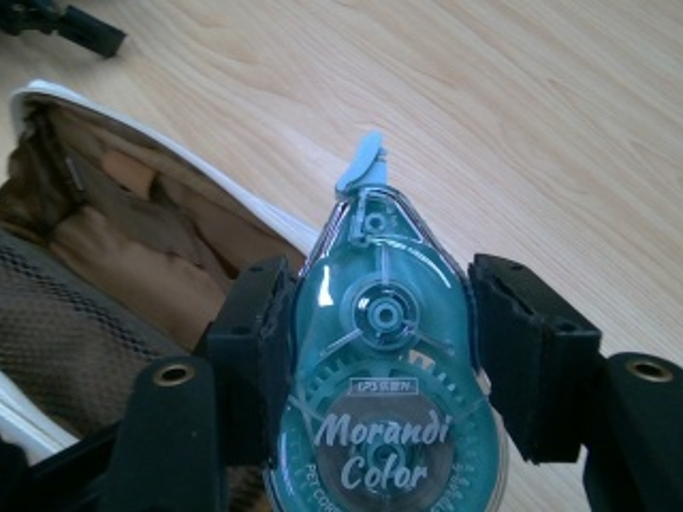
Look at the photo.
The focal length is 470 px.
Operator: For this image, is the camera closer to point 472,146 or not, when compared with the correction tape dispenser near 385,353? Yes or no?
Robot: no
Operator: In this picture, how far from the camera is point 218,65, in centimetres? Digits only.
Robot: 34.9
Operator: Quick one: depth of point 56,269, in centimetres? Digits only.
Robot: 21.8
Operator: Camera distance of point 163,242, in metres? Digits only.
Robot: 0.263
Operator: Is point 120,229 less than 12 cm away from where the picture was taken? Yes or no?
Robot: no
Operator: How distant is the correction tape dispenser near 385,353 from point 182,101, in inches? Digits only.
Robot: 11.9
